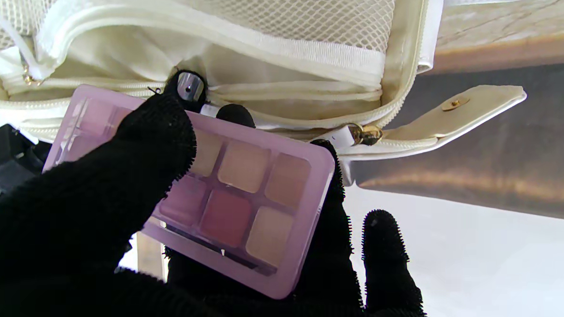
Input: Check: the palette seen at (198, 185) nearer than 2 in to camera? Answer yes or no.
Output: no
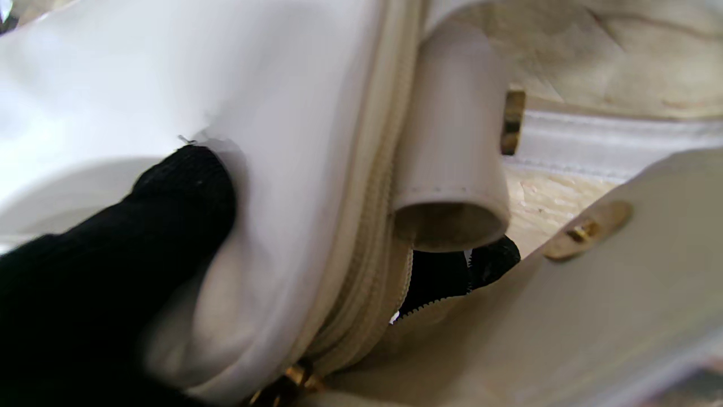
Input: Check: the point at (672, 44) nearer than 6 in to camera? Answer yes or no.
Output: yes
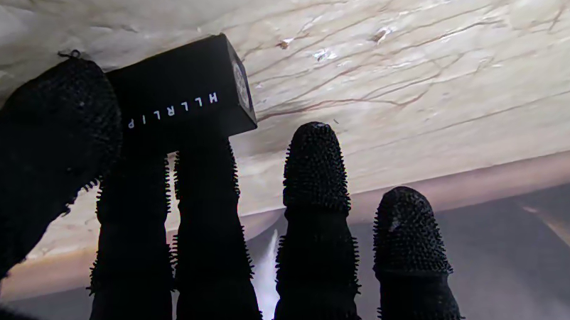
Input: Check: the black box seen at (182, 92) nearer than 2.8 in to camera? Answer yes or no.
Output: no
